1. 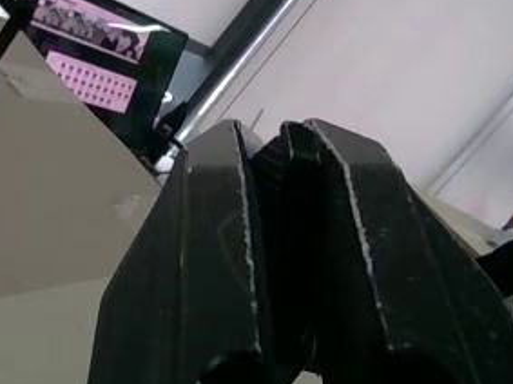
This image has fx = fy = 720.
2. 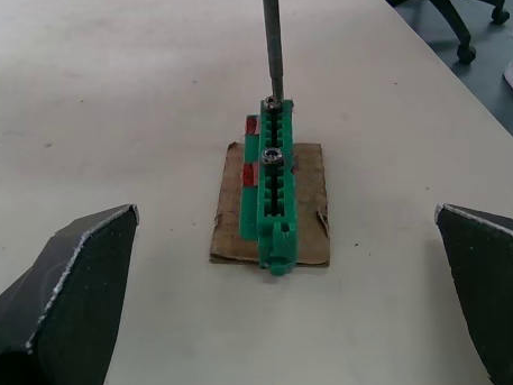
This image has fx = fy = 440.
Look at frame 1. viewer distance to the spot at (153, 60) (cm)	130
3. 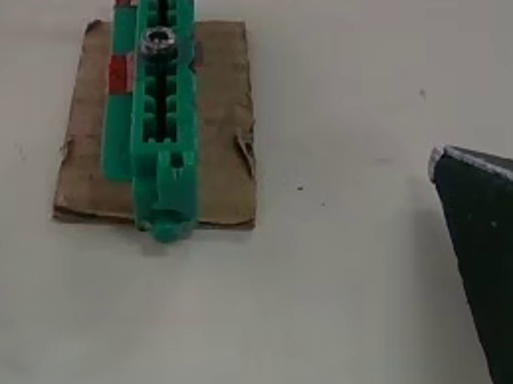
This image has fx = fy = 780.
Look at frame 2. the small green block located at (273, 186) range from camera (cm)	10
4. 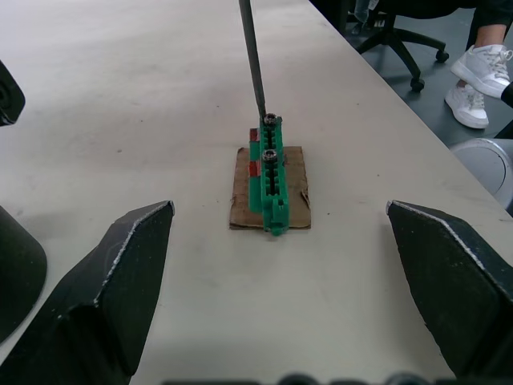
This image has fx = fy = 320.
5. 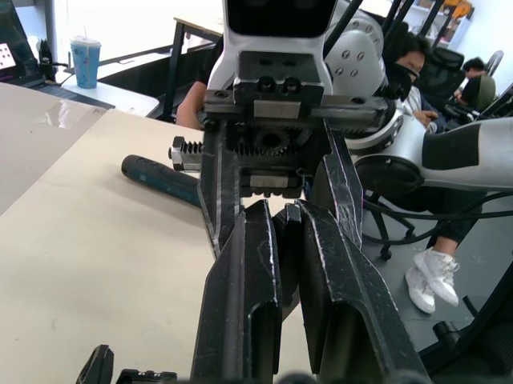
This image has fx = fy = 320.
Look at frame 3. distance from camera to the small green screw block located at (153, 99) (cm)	11
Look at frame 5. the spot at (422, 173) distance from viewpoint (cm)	30
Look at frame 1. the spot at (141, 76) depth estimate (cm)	128
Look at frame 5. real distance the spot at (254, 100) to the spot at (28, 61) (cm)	113
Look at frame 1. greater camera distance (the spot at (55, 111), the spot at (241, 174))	spot at (55, 111)
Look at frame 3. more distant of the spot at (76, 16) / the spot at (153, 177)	spot at (76, 16)
